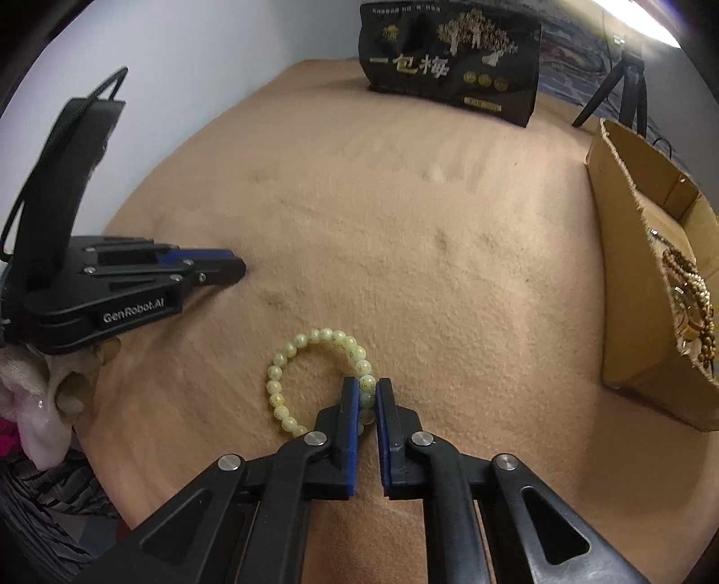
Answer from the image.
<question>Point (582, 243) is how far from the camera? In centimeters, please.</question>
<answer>15.0 cm</answer>
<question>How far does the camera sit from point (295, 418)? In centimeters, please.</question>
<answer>13.0 cm</answer>
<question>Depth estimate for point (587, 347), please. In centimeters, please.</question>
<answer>11.9 cm</answer>
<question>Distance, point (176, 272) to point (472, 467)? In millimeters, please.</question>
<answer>156 mm</answer>
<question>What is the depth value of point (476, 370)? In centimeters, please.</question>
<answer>12.7 cm</answer>
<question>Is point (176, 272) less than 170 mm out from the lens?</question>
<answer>Yep</answer>
